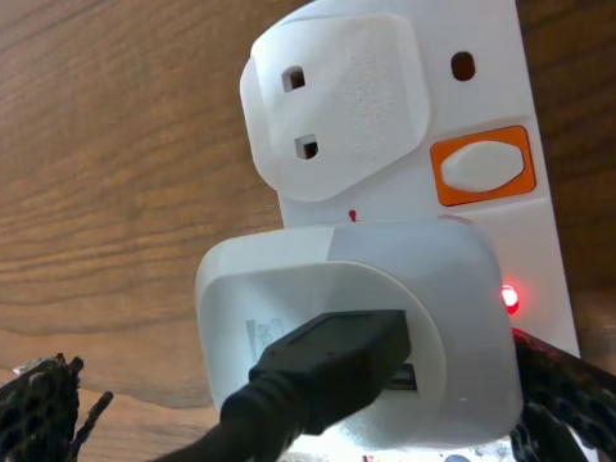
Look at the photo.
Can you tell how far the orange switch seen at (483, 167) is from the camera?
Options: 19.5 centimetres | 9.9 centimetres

9.9 centimetres

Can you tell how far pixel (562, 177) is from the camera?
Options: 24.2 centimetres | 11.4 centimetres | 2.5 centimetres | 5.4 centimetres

11.4 centimetres

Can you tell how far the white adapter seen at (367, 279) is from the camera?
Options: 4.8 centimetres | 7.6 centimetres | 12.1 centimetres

7.6 centimetres

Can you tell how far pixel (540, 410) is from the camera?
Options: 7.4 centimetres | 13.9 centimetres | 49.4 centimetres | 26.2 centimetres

7.4 centimetres

